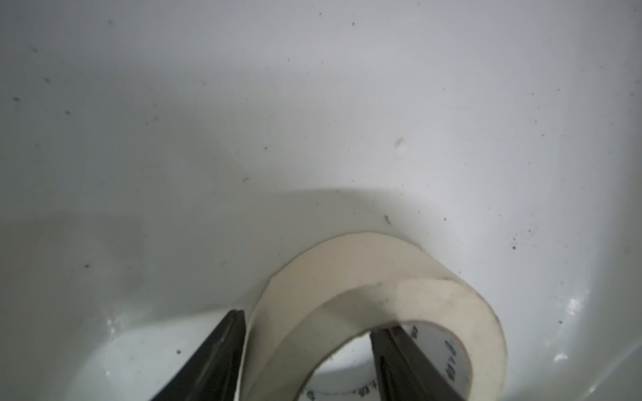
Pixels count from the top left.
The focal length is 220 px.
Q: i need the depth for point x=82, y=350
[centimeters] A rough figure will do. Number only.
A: 9
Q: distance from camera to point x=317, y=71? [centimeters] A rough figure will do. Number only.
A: 9
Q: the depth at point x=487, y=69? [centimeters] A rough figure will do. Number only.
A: 10
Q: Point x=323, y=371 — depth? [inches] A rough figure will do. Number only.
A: 5
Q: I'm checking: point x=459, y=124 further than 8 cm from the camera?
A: Yes.
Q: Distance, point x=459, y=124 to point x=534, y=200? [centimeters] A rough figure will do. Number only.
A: 7
